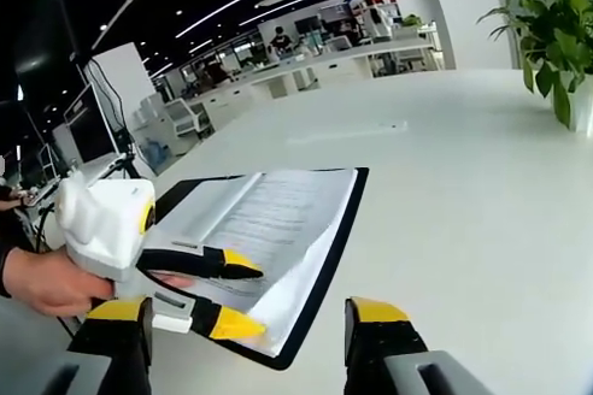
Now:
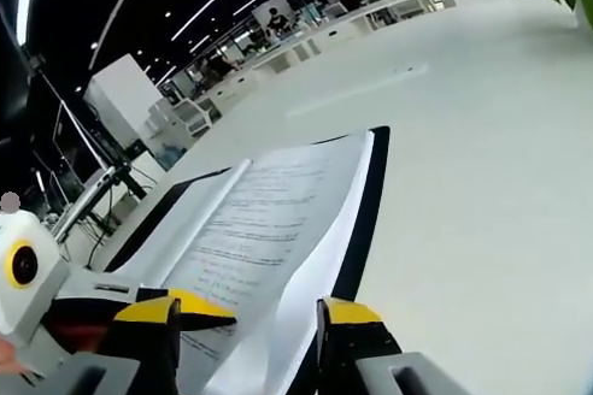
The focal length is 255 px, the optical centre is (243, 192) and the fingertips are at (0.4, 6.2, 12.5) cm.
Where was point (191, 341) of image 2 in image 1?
[226, 288]
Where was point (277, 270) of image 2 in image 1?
[290, 248]
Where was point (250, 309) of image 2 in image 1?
[272, 270]
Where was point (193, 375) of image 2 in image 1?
[235, 309]
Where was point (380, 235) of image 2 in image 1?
[354, 240]
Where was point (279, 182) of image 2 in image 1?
[288, 193]
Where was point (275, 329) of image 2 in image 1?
[294, 281]
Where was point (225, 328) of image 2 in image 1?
[254, 279]
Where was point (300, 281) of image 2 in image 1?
[305, 255]
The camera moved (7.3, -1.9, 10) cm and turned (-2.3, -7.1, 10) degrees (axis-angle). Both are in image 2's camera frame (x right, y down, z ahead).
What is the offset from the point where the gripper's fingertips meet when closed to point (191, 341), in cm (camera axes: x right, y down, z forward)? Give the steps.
Same point in image 1: (226, 288)
Lens distortion: too large to triangulate
Estimated depth ≈ 16.6 cm
Right of the camera ≈ -4.0 cm
Down from the camera ≈ 11.2 cm
Offset = (right, down, depth) − fingertips = (-4.0, 11.2, 16.6) − (0.4, 6.2, 12.5) = (-4.4, 5.0, 4.1) cm
Between the fingers? no
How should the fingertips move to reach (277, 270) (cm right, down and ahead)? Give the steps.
Same point in image 1: (290, 248)
Lens distortion: small
Corrected for the turn = (290, 248) rotated by (2.3, 7.1, -10) degrees = (331, 227)
Parallax in x = 331 − 277 = 54 px
Pixels from centre = 331 − 243 = 88 px
Depth = (focal length × move right − pixels from centre × move ahead) ÷ parallax = (255 × 7.3 − 88 × 10) ÷ 54 = (1861.5 − 880) ÷ 54 = 981.5 ÷ 54 = 18.2 cm
Right of the camera ≈ 2.5 cm
Down from the camera ≈ 5.7 cm
Offset = (right, down, depth) − fingertips = (2.5, 5.7, 18.2) − (0.4, 6.2, 12.5) = (2.1, -0.5, 5.7) cm
Between the fingers? no
